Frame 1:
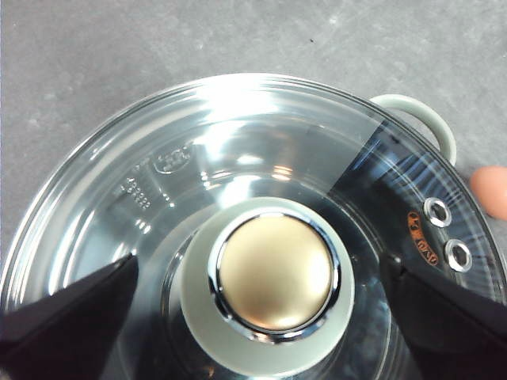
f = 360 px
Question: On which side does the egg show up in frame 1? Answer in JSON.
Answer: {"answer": "right"}

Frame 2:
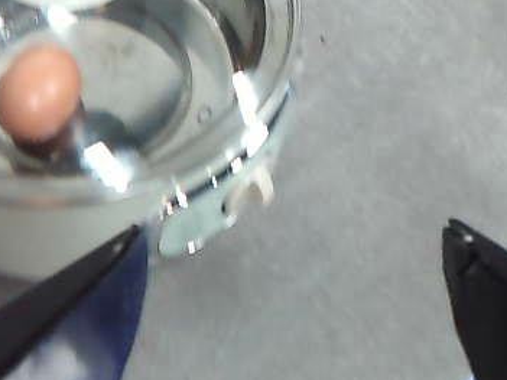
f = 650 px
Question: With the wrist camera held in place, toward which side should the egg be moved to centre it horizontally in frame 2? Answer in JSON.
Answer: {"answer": "right"}

